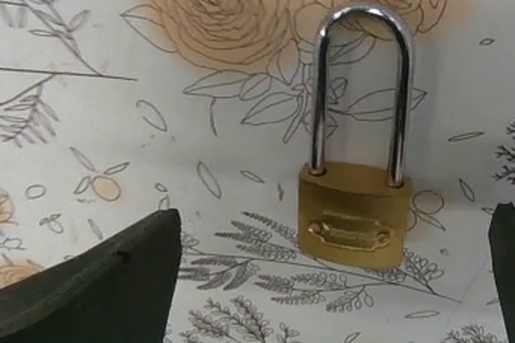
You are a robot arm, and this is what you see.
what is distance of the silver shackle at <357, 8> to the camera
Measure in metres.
0.139 metres.

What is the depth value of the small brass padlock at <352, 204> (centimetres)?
15.7 centimetres.

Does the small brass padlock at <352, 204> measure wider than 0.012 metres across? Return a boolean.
True

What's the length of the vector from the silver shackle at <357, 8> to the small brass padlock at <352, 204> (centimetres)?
5.1 centimetres.

